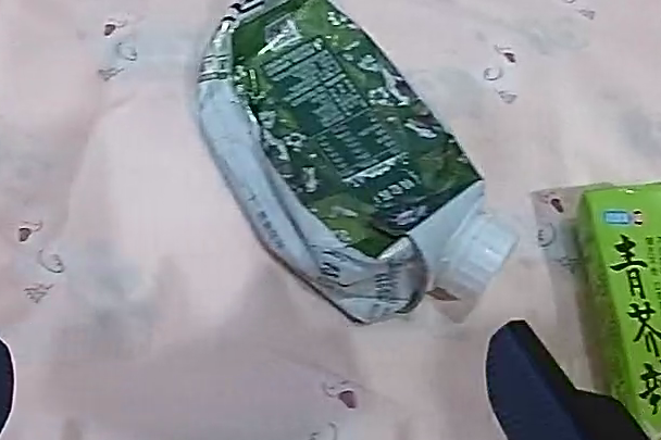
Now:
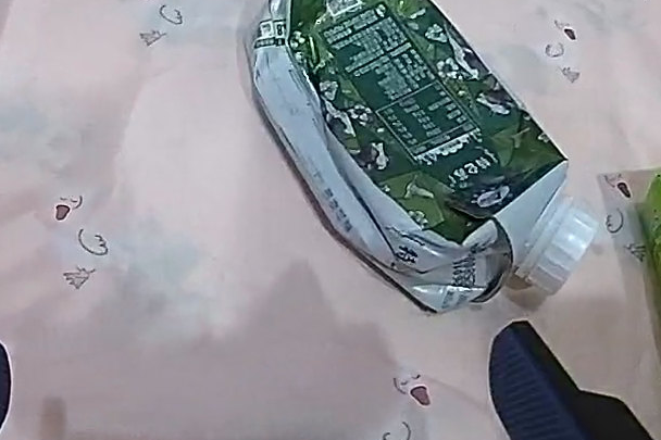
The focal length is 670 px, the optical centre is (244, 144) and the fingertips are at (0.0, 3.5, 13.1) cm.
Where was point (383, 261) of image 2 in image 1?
[311, 276]
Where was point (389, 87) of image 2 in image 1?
[324, 115]
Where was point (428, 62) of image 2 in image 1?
[361, 91]
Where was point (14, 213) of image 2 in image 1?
out of view
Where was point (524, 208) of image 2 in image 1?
[439, 225]
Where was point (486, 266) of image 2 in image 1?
[408, 280]
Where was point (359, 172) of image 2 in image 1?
[290, 195]
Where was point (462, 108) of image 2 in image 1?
[390, 133]
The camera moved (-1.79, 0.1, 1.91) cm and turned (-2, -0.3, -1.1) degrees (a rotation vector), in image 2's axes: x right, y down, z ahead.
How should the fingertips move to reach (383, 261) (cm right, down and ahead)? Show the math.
In image 1: (311, 276)
Lens distortion: small
Corrected for the turn = (311, 276) rotated by (2, 0.3, 1.1) degrees = (312, 253)
Parallax in x = 312 − 383 = -71 px
Pixels from centre = 312 − 244 = 68 px
Depth = (focal length × move right − pixels from centre × move ahead) ÷ parallax = (670 × (-1.79) − 68 × 1.91) ÷ (-71) = (-1199.3 − 129.88) ÷ (-71) = -1329.18 ÷ (-71) = 18.7 cm
Right of the camera ≈ 4.0 cm
Down from the camera ≈ 3.4 cm
Offset = (right, down, depth) − fingertips = (4.0, 3.4, 18.7) − (0.0, 3.5, 13.1) = (4.0, -0.1, 5.6) cm
Would the fingertips close on that exact spot? no
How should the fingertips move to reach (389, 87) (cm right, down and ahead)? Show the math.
In image 1: (324, 115)
Lens distortion: small
Corrected for the turn = (324, 115) rotated by (2, 0.3, 1.1) degrees = (328, 93)
Parallax in x = 328 − 389 = -61 px
Pixels from centre = 328 − 244 = 84 px
Depth = (focal length × move right − pixels from centre × move ahead) ÷ parallax = (670 × (-1.79) − 84 × 1.91) ÷ (-61) = (-1199.3 − 160.44) ÷ (-61) = -1359.74 ÷ (-61) = 22.3 cm
Right of the camera = (x − centre x) × depth ÷ focal length = (389 − 244) × 22.3 ÷ 670 = 4.8 cm
Down from the camera = (y − centre y) × depth ÷ focal length = (87 − 144) × 22.3 ÷ 670 = -1.9 cm
Offset = (right, down, depth) − fingertips = (4.8, -1.9, 22.3) − (0.0, 3.5, 13.1) = (4.8, -5.4, 9.2) cm
Would the fingertips close on that exact spot? no
